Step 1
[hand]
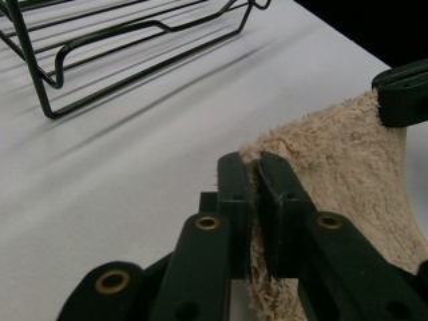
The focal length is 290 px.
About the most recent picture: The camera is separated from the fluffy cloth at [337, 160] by 13.6 centimeters.
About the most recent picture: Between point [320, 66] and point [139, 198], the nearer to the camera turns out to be point [139, 198].
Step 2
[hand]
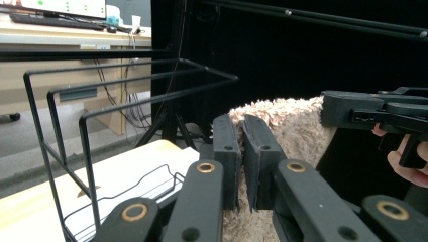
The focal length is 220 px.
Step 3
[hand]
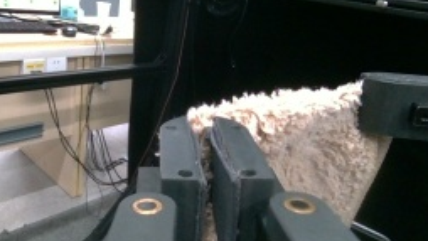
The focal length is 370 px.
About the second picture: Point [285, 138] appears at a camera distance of 15.2 centimeters.
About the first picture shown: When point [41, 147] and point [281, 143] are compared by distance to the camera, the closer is point [281, 143].
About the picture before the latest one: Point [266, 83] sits 121.4 centimeters from the camera.
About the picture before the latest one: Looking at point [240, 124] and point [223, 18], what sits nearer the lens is point [240, 124].
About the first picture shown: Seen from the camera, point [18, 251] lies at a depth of 13.1 centimeters.
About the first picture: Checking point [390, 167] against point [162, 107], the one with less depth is point [390, 167].
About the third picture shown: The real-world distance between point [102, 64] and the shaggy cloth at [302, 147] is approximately 141.2 centimeters.
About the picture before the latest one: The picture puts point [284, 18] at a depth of 105.1 centimeters.
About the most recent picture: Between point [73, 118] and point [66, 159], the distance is 23.6 centimeters.
